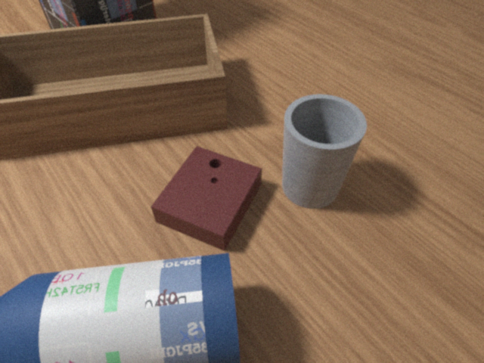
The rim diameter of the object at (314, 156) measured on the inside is 1.7 inches.
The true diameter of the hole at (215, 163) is 0.4 inches.
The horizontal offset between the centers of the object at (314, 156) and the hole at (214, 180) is 2.9 inches.
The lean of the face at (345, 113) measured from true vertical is 3°.
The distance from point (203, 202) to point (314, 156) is 3.2 inches.
